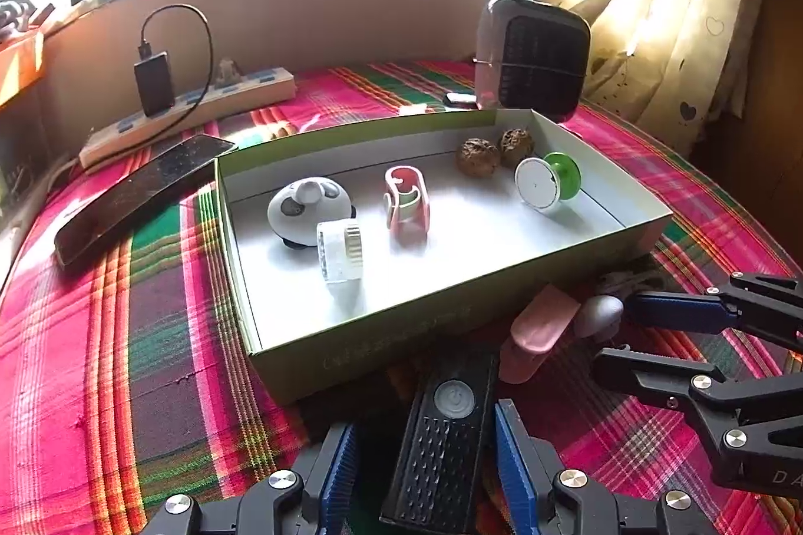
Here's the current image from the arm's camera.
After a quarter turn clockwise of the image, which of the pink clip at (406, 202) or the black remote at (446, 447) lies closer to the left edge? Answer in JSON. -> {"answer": "the black remote"}
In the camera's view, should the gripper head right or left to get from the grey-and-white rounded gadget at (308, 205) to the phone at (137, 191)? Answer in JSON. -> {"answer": "left"}
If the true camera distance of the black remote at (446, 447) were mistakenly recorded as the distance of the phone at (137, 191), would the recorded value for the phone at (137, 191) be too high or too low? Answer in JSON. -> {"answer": "too low"}
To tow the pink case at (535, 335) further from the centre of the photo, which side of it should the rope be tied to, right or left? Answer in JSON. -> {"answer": "right"}
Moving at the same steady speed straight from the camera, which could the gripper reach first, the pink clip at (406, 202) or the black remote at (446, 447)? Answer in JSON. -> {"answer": "the black remote"}
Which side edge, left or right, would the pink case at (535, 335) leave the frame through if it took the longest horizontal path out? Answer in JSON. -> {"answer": "left"}
